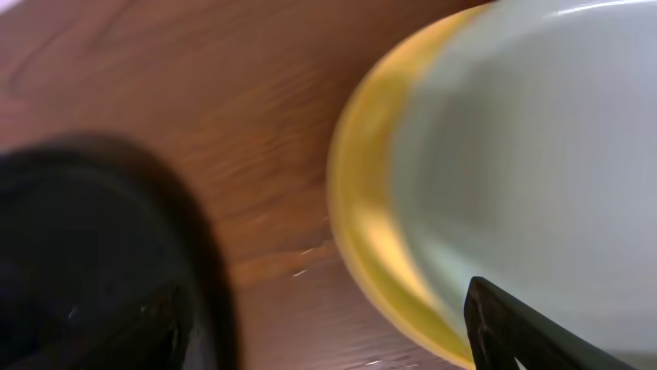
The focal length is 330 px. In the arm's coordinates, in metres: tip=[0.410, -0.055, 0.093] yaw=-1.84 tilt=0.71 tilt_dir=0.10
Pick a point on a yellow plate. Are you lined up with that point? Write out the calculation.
Yellow plate: pixel (358, 206)
Spot straight below the gripper: (372, 285)
Error right in the image ≈ -0.007 m
Error up in the image ≈ 0.042 m
Image right, in the arm's axes = (cos(yaw), sin(yaw)) = (cos(-1.84), sin(-1.84)) = (-0.266, -0.964)
Image up, in the arm's axes = (-sin(yaw), cos(yaw)) = (0.964, -0.266)
Move = error right · image right + error up · image up = -0.007 · (-0.266, -0.964) + 0.042 · (0.964, -0.266) = (0.042, -0.004) m
Target = tip + move = (0.410, -0.055) + (0.042, -0.004) = (0.452, -0.059) m
Length of the move = √(0.042² + (-0.004)²) = 0.042 m
Lined up (within 0.02 m)? 0.042 ≥ 0.02, so no
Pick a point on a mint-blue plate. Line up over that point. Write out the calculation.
Mint-blue plate: pixel (555, 163)
Spot straight below the gripper: (372, 285)
Error right in the image ≈ 0.094 m
Error up in the image ≈ 0.061 m
Image right, in the arm's axes = (cos(yaw), sin(yaw)) = (cos(-1.84), sin(-1.84)) = (-0.266, -0.964)
Image up, in the arm's axes = (-sin(yaw), cos(yaw)) = (0.964, -0.266)
Move = error right · image right + error up · image up = 0.094 · (-0.266, -0.964) + 0.061 · (0.964, -0.266) = (0.034, -0.107) m
Target = tip + move = (0.410, -0.055) + (0.034, -0.107) = (0.444, -0.162) m
Length of the move = √(0.034² + (-0.107)²) = 0.112 m
Lined up before the move (within 0.02 m)? 0.112 ≥ 0.02, so no
